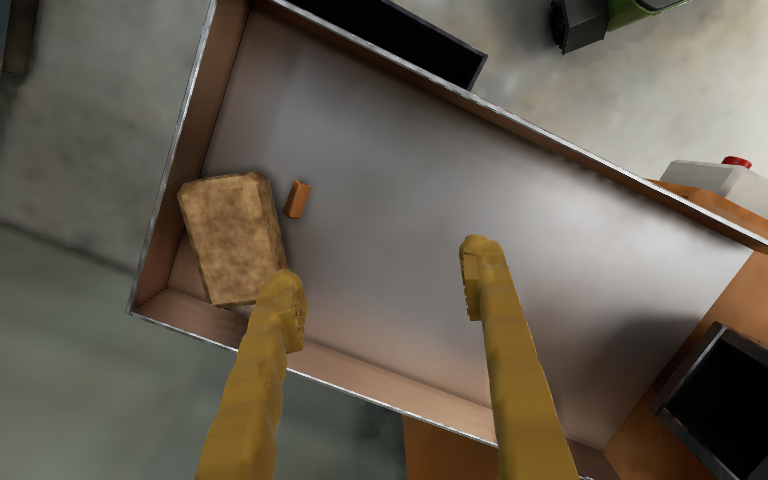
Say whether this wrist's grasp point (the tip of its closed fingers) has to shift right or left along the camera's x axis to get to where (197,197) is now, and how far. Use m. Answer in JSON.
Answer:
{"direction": "left", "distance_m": 0.125}

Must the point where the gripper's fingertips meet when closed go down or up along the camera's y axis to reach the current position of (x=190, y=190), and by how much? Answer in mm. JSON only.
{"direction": "up", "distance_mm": 51}

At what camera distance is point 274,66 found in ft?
0.873

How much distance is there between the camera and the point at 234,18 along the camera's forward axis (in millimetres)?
241

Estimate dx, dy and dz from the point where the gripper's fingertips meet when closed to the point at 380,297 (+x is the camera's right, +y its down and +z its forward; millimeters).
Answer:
(-2, 32, 147)

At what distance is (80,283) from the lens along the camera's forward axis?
968 millimetres

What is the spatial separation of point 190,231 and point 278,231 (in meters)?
0.062

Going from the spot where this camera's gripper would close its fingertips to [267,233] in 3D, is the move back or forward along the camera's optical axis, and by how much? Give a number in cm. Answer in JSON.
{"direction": "forward", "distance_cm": 9.0}

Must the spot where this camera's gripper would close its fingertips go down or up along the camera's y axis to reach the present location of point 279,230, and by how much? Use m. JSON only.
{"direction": "up", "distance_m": 0.025}

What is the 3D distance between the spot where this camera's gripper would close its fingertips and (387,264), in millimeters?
138

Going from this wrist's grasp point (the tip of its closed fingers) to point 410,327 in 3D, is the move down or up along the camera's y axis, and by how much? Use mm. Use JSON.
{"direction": "down", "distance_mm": 61}

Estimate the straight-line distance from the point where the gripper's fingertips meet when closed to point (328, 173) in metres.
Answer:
0.142

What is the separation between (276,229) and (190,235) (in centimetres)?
5.9

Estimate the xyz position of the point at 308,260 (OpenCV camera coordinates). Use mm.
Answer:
(-64, 17, 309)

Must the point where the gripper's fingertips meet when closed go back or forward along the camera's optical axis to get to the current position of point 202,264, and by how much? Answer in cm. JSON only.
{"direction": "forward", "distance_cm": 8.9}

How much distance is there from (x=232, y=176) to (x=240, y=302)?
0.092 meters

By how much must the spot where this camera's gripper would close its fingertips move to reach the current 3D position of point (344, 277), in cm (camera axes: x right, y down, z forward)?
(-3.3, 1.4, 14.1)

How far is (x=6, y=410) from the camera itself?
24.54 inches

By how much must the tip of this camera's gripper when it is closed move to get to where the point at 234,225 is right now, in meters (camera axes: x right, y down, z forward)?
(-0.102, -0.028, 0.081)

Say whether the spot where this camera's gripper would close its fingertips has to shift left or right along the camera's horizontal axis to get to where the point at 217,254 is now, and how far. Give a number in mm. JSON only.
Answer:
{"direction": "left", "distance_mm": 117}
